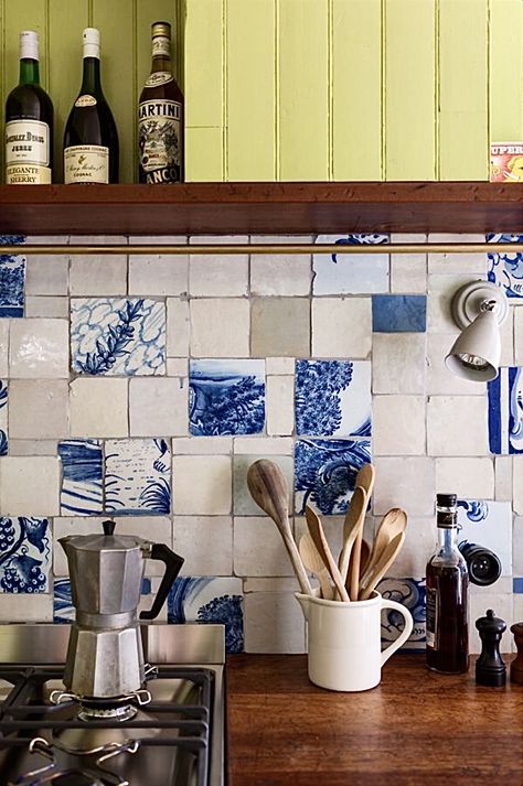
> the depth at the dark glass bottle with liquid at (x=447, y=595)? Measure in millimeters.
1963 millimeters
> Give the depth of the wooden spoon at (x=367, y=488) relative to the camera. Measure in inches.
78.7 inches
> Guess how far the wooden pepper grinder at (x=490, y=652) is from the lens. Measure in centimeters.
191.7 centimeters
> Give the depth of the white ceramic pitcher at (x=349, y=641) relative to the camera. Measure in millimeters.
1889 millimeters
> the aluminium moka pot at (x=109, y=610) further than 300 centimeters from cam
Nope
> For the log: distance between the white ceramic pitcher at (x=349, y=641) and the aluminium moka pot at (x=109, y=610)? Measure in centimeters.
33.8 centimeters
